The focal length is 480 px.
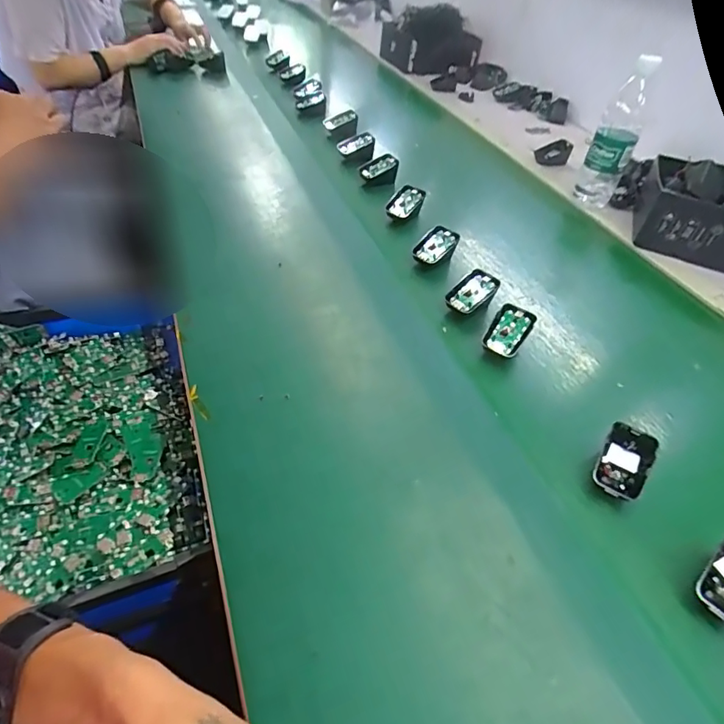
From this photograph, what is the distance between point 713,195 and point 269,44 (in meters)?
1.51

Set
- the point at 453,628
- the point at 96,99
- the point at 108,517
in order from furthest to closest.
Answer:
1. the point at 96,99
2. the point at 108,517
3. the point at 453,628

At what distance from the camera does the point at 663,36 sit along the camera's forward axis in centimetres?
126.3

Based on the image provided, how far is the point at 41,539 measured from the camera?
51.9 centimetres

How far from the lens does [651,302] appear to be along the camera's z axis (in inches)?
29.46

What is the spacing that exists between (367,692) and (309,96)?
1.20 metres

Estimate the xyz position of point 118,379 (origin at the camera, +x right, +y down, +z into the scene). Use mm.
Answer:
(-343, 25, 671)

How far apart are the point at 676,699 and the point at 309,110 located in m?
1.16

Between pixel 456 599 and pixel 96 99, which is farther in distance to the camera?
pixel 96 99

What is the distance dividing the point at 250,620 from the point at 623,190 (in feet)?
3.02

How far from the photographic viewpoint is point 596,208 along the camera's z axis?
0.87 meters

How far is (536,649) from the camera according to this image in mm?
351

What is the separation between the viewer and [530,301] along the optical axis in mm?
654

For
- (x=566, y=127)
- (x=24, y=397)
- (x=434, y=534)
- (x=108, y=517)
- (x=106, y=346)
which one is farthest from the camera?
(x=566, y=127)

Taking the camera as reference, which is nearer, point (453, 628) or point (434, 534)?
point (453, 628)

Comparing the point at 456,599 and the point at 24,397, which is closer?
the point at 456,599

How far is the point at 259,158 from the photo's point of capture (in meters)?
0.98

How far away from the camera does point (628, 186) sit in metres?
0.88

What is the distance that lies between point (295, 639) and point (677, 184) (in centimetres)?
81.6

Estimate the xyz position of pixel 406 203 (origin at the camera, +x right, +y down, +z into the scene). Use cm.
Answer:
(7.1, -25.2, 75.9)

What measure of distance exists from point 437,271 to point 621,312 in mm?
337

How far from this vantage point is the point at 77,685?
233 mm

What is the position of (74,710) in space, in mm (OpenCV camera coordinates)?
(-141, 171, 232)
